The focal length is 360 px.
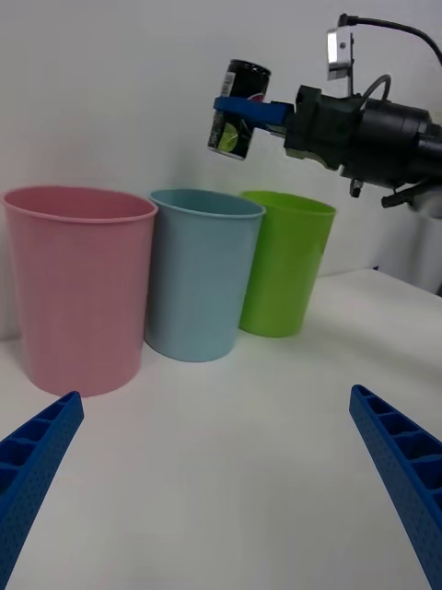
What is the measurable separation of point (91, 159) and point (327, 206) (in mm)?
362

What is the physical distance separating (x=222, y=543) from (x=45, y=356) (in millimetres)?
257

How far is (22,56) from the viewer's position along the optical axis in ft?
1.337

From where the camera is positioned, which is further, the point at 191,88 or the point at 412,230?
the point at 412,230

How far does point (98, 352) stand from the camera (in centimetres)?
40.0

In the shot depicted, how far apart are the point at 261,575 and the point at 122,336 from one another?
0.853 feet

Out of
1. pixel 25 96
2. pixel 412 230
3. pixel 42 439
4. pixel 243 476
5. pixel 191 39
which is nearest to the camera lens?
pixel 42 439

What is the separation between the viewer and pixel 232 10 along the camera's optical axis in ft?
1.715

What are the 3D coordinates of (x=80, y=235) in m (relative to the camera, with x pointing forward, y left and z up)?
(0.341, 0.131, 0.058)

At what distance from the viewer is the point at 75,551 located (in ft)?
0.871

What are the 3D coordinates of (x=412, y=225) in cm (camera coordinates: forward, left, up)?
(112.2, -60.3, 22.3)

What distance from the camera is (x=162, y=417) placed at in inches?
15.77

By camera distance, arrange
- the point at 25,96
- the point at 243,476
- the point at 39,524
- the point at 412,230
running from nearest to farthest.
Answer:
the point at 39,524, the point at 243,476, the point at 25,96, the point at 412,230

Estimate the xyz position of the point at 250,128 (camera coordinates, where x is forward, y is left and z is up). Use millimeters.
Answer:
(390, -34, 182)

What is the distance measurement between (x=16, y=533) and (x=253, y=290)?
1.597 ft

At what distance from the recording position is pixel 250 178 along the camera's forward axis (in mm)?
656

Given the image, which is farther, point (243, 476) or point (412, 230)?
point (412, 230)

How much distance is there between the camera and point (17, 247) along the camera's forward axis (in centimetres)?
35.5

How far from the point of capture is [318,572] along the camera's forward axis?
10.73 inches

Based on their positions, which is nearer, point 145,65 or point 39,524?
point 39,524

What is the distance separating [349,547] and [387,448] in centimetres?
24.4

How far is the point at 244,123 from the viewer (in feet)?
1.272

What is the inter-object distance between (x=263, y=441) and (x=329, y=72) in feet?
1.248
